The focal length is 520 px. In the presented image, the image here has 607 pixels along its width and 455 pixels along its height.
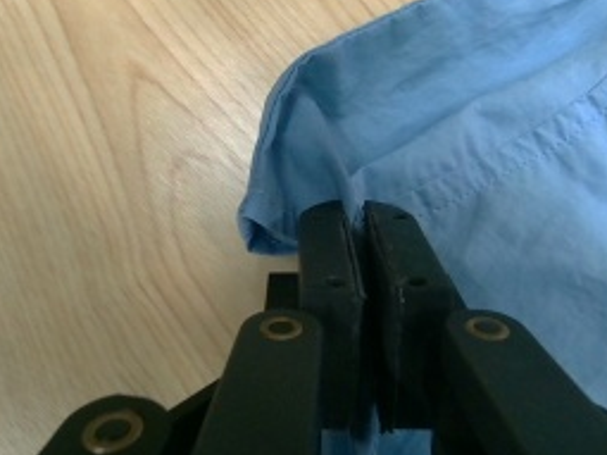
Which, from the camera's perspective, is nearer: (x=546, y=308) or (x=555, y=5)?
(x=546, y=308)

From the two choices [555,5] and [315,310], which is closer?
[315,310]

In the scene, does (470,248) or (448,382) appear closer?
(448,382)

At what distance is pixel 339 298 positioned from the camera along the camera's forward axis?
0.244 ft

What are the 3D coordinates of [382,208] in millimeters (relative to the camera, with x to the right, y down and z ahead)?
(14, -4, 95)

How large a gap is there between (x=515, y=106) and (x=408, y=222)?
4.2cm

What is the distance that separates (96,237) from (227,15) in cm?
7.3

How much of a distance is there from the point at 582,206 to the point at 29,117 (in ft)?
0.418

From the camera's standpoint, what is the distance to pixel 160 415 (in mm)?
59

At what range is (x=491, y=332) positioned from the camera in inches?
2.76

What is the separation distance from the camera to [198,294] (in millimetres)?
113

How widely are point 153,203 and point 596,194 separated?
93mm

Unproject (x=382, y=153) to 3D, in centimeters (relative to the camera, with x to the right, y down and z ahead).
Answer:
(1.7, -1.6, 11.1)

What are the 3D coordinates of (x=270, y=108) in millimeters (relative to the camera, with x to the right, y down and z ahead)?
(-7, -25, 107)

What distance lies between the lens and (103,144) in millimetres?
127

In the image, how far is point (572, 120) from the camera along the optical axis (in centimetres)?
10.6

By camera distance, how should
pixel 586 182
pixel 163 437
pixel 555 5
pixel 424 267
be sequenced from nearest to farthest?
pixel 163 437, pixel 424 267, pixel 586 182, pixel 555 5

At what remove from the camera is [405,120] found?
0.376 ft

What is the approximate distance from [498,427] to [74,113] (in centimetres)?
12.0

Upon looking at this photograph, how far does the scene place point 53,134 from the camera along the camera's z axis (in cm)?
12.7

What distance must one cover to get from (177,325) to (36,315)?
0.030 m

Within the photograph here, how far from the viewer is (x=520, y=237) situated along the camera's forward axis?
95 mm

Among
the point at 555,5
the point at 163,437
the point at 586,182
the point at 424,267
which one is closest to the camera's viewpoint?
the point at 163,437
